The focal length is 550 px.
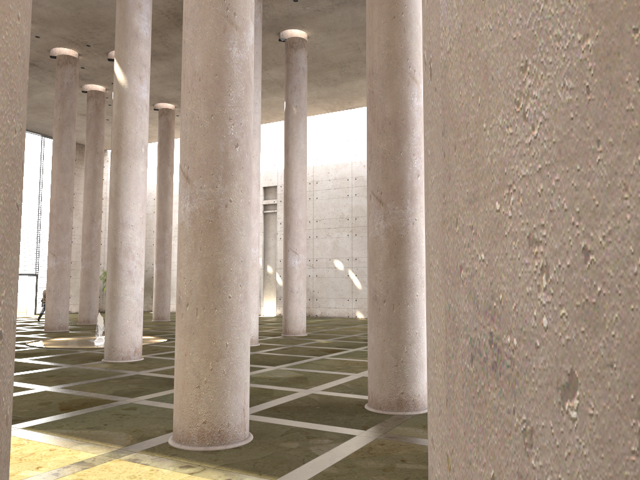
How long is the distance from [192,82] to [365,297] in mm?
23168

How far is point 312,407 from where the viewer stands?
24.5 feet

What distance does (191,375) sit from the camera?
5626 millimetres

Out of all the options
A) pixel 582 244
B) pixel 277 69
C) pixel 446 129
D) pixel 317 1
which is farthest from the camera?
pixel 277 69

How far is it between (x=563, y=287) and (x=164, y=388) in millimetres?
8655

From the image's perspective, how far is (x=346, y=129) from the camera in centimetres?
2959

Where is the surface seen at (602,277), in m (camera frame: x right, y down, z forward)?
(0.52, 0.07, 1.03)

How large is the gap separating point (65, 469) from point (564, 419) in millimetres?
5034

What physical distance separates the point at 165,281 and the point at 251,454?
72.2ft

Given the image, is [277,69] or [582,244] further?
[277,69]

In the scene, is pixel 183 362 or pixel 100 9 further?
pixel 100 9

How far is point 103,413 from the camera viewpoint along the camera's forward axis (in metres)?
7.10

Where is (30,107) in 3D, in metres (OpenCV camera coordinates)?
(-14.45, -6.59, 27.65)

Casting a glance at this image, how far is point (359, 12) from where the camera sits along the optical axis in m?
18.0

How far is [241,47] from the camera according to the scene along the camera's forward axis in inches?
237

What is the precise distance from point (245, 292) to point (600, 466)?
5085mm

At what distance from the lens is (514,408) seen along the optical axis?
1.10 metres

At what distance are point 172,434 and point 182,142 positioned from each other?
320 centimetres

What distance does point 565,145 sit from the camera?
107 cm

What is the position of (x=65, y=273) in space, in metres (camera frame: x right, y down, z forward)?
(-9.31, 1.23, 20.31)

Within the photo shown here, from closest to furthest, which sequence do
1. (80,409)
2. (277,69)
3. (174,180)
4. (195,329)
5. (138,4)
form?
(195,329), (80,409), (138,4), (277,69), (174,180)

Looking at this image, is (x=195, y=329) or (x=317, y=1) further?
(x=317, y=1)

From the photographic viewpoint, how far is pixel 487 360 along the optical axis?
115 centimetres
